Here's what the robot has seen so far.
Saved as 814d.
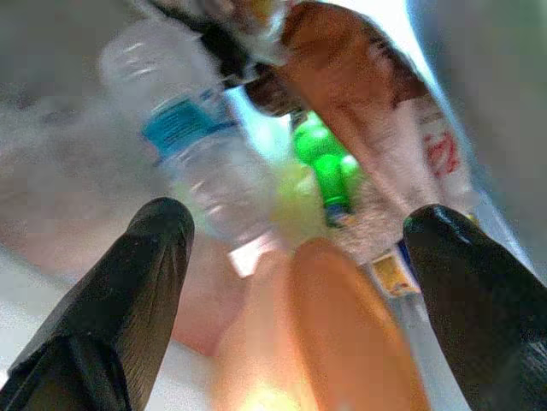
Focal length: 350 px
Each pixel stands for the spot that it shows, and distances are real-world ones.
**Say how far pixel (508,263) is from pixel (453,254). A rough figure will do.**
1 centimetre

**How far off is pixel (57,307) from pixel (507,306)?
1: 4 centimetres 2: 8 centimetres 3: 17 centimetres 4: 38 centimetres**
2

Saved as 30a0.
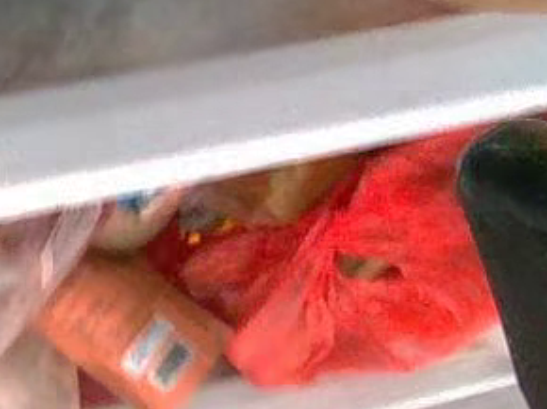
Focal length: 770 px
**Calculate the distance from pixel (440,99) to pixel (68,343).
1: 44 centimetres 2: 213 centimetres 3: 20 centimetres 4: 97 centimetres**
3

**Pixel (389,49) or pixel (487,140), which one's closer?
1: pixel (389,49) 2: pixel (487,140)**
2

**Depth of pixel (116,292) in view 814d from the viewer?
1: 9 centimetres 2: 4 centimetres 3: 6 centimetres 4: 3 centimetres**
3

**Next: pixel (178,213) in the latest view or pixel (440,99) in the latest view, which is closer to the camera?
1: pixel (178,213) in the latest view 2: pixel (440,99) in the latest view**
2

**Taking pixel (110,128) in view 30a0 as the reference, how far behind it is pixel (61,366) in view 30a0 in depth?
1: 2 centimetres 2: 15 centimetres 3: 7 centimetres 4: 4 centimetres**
2

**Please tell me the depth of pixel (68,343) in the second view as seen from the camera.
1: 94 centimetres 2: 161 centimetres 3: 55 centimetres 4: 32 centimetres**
4

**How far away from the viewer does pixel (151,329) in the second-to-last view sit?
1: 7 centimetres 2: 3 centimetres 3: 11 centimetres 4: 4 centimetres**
1

